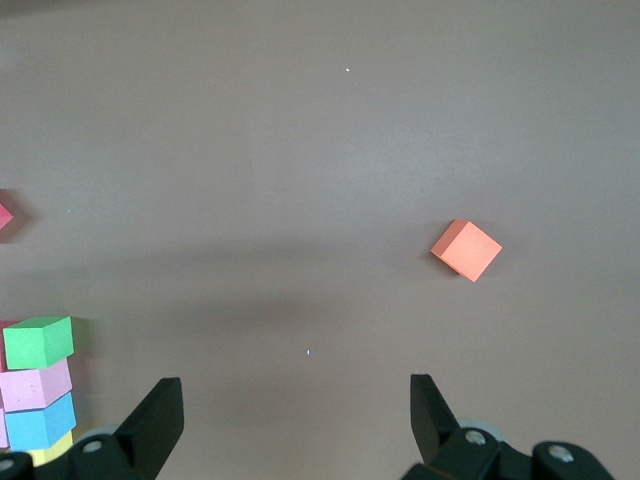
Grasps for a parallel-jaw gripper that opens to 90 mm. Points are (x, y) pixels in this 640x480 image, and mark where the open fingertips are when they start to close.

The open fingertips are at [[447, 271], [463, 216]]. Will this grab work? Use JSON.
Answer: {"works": true}

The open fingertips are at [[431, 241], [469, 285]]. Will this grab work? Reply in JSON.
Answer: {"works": true}

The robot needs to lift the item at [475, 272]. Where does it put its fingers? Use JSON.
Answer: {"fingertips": [[460, 279], [469, 217]]}

